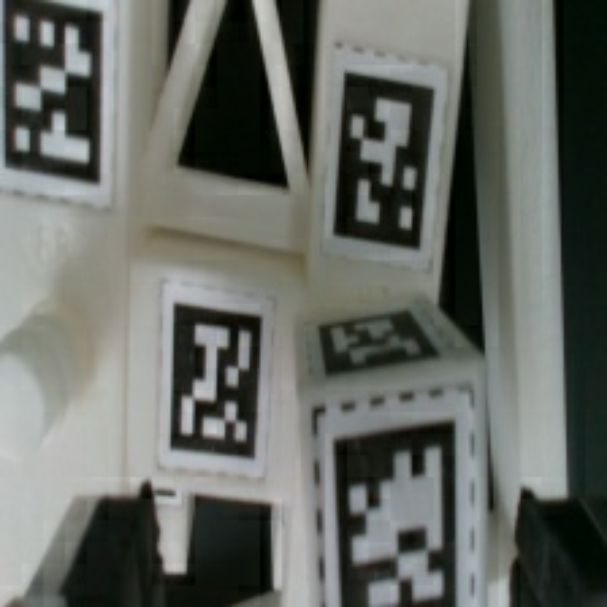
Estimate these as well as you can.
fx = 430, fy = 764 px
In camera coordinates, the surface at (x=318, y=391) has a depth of 6.6 centimeters.
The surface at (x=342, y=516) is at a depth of 6.8 centimeters.
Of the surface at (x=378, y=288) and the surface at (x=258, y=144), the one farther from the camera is the surface at (x=258, y=144).
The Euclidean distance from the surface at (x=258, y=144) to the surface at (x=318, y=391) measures 14.4 centimeters.
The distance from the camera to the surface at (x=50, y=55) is 8.5 centimeters.
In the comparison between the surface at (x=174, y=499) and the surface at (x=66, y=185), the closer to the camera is the surface at (x=66, y=185).
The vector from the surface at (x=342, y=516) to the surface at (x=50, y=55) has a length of 7.5 centimeters.
